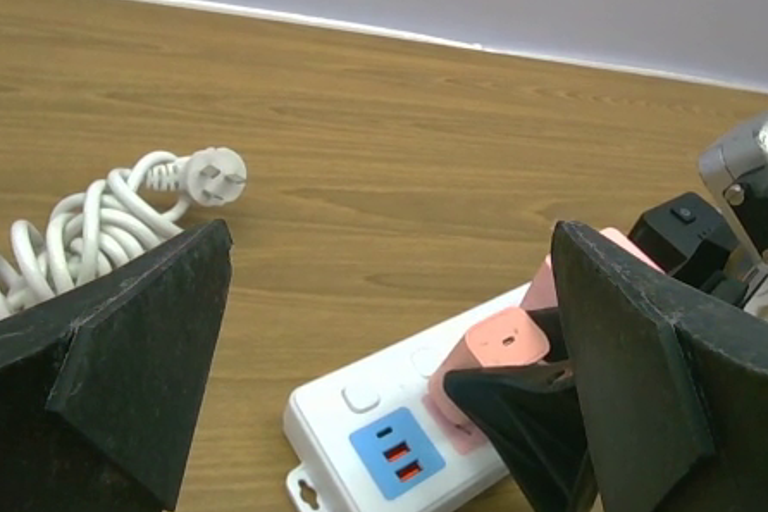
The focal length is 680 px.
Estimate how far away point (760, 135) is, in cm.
18.4
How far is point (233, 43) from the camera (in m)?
0.577
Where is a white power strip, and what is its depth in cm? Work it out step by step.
Pixel: (388, 469)
Endpoints: (389, 347), (460, 504)
Apparent size = √((460 - 389)² + (504 - 347)²) = 172 px
Real size ≈ 8.0 cm
Distance from the camera = focal length · real size / apparent size = 680 · 8.0 / 172 = 31.6 cm
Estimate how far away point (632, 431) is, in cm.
9.9
